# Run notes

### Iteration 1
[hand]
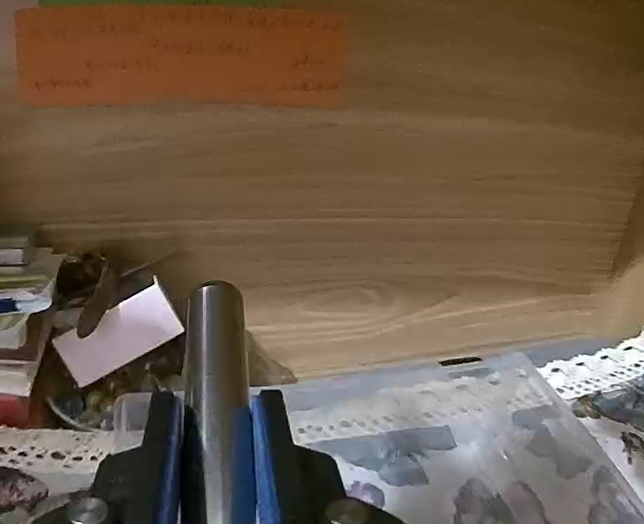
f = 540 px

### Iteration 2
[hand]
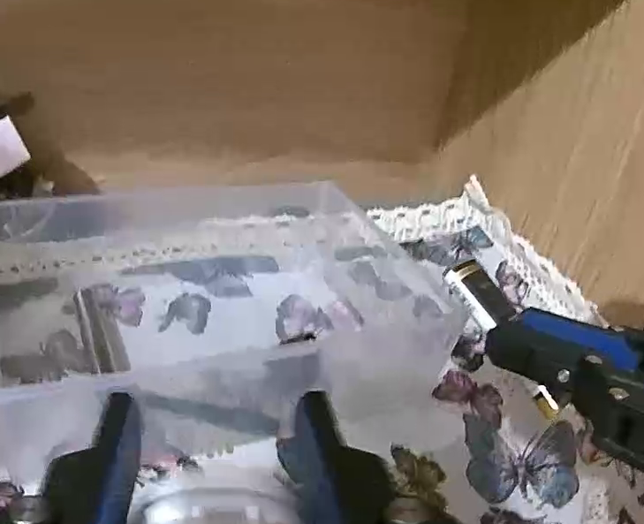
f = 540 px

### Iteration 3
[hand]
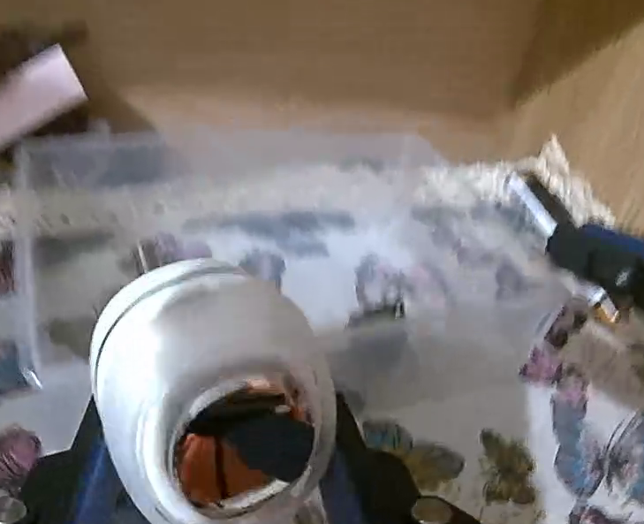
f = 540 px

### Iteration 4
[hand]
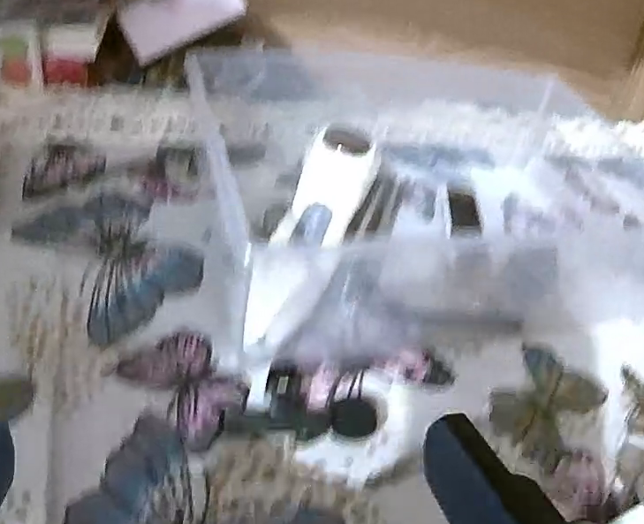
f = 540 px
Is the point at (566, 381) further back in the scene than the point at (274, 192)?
No.

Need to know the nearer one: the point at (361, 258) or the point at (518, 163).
The point at (361, 258).

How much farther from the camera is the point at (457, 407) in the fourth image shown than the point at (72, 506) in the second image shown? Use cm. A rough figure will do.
15cm.

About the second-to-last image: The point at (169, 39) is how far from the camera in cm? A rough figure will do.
Approximately 36cm.

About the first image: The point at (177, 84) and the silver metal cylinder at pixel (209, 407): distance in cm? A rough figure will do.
Approximately 24cm.

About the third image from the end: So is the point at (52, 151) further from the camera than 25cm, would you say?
Yes.

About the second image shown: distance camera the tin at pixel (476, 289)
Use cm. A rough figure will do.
Approximately 23cm.

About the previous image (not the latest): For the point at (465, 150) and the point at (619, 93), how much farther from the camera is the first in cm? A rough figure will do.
Approximately 14cm.

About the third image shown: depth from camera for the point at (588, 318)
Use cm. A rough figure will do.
Approximately 38cm.

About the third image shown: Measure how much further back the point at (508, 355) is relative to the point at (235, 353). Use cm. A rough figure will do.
Approximately 19cm.

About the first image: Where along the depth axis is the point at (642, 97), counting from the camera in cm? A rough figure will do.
Approximately 42cm.

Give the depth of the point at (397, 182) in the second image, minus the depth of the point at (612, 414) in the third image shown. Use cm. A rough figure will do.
30cm.

